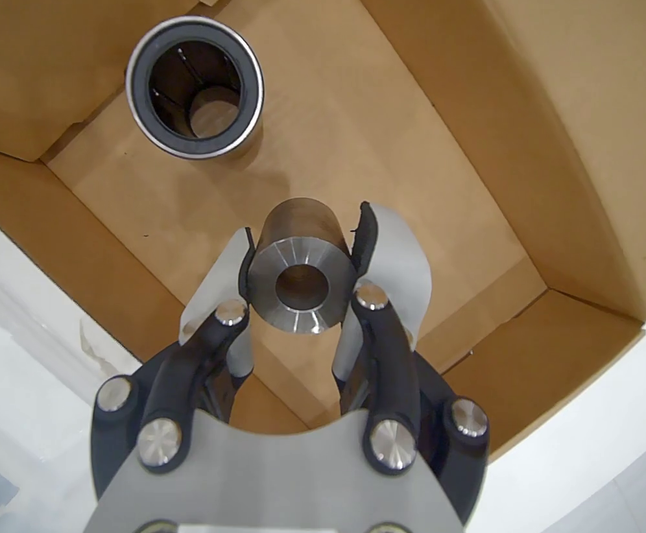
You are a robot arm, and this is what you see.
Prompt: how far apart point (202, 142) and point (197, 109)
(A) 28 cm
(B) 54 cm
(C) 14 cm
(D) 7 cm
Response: D

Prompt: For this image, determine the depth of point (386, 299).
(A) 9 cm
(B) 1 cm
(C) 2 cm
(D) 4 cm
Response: A

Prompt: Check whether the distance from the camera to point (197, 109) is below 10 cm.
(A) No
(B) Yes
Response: A

